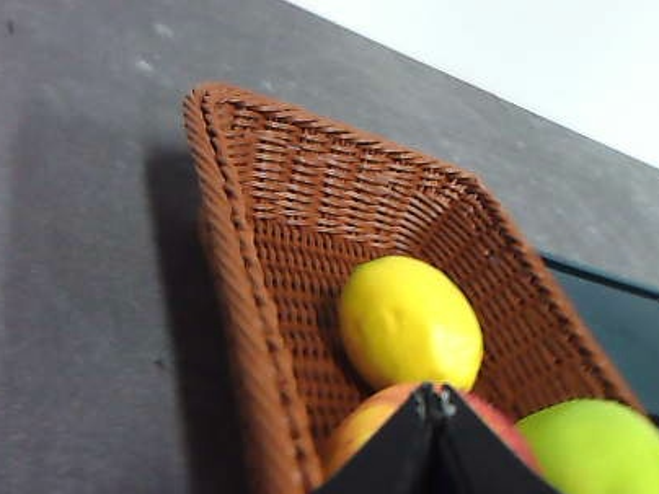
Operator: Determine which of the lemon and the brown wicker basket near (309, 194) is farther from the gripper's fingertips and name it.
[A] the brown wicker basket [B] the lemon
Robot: A
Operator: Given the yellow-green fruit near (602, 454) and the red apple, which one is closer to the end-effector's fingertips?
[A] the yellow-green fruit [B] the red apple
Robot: B
